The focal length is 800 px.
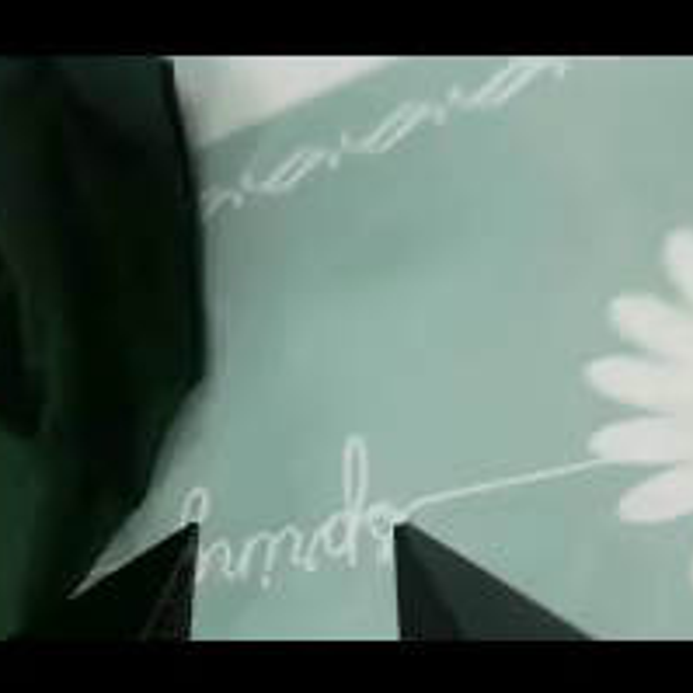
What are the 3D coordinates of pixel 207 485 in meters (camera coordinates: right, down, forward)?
(-0.052, 0.052, 0.295)

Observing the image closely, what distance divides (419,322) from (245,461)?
84 millimetres

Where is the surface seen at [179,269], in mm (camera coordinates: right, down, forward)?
(-59, -27, 280)

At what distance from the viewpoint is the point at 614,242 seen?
23.5 centimetres

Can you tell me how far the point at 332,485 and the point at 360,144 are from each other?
0.376 ft

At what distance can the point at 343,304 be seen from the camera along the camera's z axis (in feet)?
0.873

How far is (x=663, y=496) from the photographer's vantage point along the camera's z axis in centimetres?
24.0

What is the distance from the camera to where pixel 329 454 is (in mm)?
276

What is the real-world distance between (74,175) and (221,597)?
164mm

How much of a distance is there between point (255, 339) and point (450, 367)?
0.069 meters

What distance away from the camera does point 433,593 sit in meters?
0.160

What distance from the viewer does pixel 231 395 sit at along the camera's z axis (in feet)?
0.939

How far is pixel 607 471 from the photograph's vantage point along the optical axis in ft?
0.802

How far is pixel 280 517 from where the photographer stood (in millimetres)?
287

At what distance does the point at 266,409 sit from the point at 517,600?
5.88 inches

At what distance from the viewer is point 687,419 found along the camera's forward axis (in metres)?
0.235

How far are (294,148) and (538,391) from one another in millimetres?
110

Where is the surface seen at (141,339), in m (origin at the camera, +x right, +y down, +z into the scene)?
(-0.073, -0.003, 0.282)
